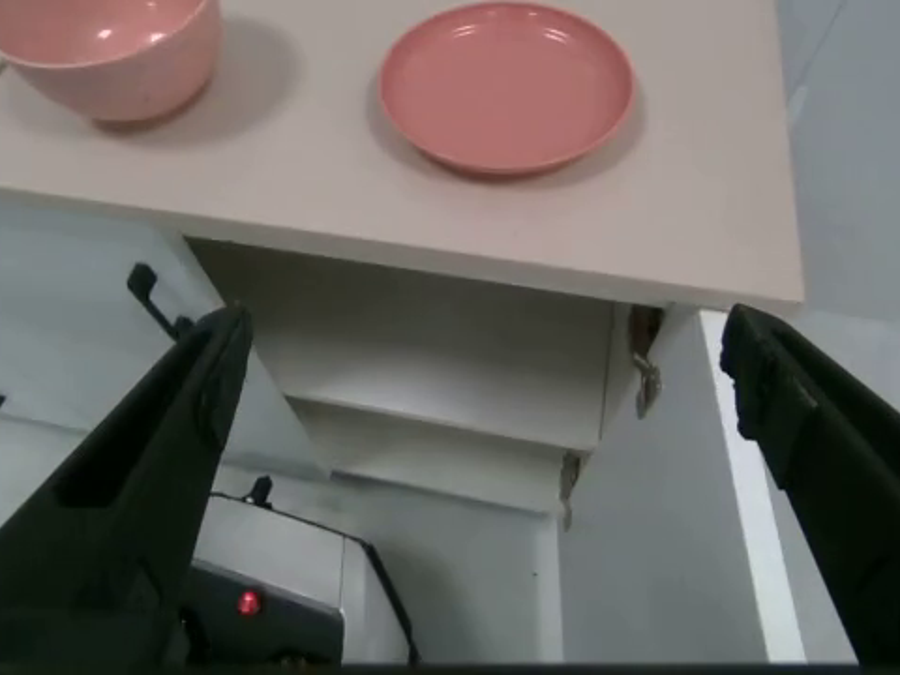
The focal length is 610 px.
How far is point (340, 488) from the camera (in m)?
1.07
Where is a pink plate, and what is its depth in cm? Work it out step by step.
Location: (509, 83)
Edge pixels: (379, 88), (632, 88)
Size in the image = 632 - 379 = 253 px
Actual size ~ 16.6 cm
Distance from the camera = focal length * actual size / size in the image = 610 * 16.6 / 253 = 40.0 cm
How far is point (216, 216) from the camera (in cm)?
38.2
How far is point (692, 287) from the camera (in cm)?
33.8
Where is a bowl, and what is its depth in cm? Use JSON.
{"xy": [137, 53], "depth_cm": 35.3}
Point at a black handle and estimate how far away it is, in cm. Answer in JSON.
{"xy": [141, 280], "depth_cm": 47.8}
